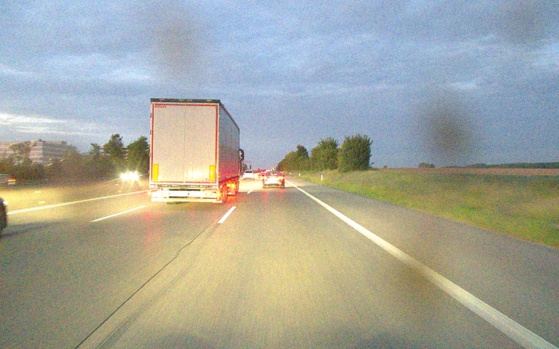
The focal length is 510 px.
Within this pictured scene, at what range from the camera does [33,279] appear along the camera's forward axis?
7.06 metres

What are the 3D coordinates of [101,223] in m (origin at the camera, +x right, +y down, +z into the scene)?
(-4.97, 1.30, 14.23)

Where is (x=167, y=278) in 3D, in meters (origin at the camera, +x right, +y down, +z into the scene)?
(-1.58, 1.41, 7.20)

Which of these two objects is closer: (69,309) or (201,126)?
(69,309)

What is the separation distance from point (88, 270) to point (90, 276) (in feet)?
1.54

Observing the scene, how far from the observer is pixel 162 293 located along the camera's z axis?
623 cm

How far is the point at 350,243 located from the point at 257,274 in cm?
377

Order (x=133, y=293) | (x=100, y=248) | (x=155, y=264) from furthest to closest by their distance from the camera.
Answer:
(x=100, y=248)
(x=155, y=264)
(x=133, y=293)

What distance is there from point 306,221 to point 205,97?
18.4 ft

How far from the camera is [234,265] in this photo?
26.6 ft

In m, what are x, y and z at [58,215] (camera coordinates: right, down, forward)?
(-7.19, 1.26, 16.50)

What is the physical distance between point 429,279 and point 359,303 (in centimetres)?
176

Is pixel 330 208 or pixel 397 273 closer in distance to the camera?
pixel 397 273

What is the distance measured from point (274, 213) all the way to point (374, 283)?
11.1m

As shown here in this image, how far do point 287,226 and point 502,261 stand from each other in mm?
6370

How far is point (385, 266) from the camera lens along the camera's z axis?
8.15 metres

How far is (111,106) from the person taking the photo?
16859 millimetres

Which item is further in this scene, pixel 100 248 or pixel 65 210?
pixel 65 210

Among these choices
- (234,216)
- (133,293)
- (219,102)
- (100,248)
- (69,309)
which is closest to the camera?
(69,309)

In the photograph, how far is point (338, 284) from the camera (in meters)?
6.80

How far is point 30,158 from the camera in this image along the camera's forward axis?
236 feet

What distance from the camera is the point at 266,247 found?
10082mm

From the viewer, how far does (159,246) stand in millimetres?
10138
